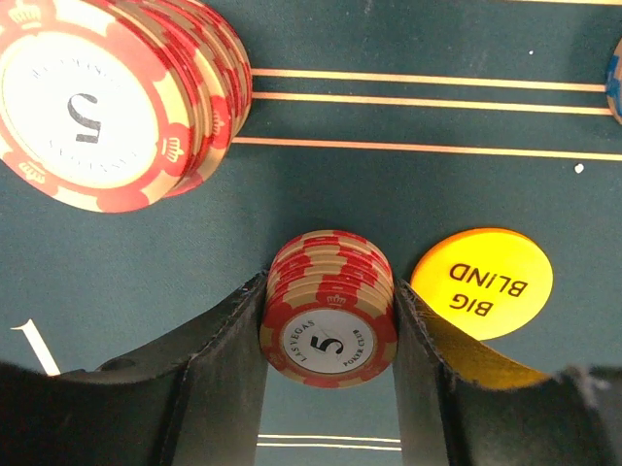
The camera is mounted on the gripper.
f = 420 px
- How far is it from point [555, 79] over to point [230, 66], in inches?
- Best guess: 3.3 in.
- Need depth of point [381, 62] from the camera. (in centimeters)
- That's 10.9 cm.
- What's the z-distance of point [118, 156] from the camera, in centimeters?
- Estimated at 8.2 cm.
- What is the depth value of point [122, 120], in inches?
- Its depth is about 3.1 in.
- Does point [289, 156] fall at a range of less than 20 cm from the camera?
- Yes
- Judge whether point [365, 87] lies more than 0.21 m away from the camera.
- No
